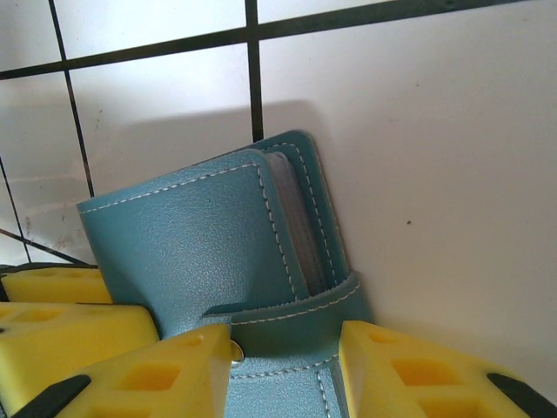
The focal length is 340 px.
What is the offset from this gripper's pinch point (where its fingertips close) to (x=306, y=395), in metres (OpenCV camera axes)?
(0.006, 0.016, 0.000)

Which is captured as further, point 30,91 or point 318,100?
point 30,91

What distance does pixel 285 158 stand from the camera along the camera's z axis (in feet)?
0.28

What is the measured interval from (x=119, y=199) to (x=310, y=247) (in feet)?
0.19

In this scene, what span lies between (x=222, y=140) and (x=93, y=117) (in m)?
0.07

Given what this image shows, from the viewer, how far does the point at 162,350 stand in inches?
2.90

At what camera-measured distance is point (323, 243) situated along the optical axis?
0.295 ft

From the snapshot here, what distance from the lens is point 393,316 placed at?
9.3 cm

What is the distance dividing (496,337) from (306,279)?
0.05 meters

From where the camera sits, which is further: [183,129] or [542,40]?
[183,129]

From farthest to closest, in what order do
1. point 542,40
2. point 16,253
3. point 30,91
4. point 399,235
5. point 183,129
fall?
point 16,253 → point 30,91 → point 183,129 → point 399,235 → point 542,40

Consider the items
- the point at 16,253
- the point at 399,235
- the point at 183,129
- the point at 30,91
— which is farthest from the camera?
the point at 16,253

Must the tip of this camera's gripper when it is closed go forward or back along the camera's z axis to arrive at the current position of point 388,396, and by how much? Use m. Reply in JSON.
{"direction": "back", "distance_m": 0.037}

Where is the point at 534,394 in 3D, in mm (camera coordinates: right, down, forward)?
(42, 30, 56)

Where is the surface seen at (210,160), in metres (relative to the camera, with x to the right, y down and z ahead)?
(-0.017, -0.013, 0.086)

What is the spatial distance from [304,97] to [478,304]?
0.216ft

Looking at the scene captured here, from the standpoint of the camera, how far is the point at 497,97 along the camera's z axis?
0.07 meters

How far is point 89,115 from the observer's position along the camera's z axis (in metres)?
0.14

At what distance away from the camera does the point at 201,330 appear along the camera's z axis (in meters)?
0.08

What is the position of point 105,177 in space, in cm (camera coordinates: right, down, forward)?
(-7.6, -1.6, 15.1)

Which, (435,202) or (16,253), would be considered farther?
(16,253)

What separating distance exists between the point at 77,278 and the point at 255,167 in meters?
0.09

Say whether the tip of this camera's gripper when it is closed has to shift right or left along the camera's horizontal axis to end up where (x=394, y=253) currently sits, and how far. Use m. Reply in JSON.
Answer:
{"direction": "right", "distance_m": 0.028}

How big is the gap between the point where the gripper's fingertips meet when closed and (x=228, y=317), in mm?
17

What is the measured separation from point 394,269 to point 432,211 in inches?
0.73

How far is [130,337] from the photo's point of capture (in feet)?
0.33

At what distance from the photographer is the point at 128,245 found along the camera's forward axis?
10.5cm
